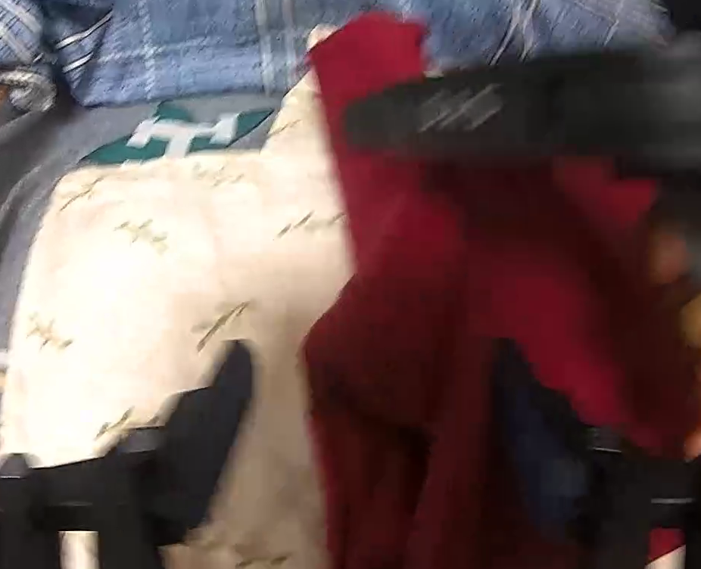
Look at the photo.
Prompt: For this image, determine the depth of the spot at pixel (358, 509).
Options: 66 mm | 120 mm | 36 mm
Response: 120 mm

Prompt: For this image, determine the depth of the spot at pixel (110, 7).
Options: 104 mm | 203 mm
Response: 203 mm

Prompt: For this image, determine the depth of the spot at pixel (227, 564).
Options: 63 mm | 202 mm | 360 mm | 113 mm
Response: 113 mm

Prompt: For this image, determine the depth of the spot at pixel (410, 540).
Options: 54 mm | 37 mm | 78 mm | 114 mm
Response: 114 mm

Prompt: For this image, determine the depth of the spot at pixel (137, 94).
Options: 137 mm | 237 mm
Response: 237 mm

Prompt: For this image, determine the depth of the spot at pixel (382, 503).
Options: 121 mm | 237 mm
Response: 121 mm

